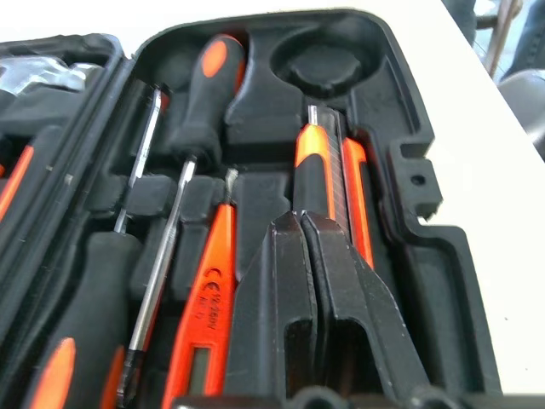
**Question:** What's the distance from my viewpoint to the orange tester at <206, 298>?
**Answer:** 0.108m.

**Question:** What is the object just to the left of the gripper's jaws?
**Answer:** It is a slim orange tool with a CE mark and a small window in its handle, possibly a voltage tester.

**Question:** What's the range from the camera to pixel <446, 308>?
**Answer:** 0.096m.

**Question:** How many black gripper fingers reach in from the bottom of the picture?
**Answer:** There are two black gripper fingers.

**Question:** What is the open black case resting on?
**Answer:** The case is resting on a white tabletop.

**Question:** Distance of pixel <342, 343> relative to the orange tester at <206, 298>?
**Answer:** 0.061m.

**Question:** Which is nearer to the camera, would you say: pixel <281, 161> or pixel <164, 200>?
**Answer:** Pixel <164, 200>.

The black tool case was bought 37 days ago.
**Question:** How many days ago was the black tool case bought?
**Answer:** 37 days ago

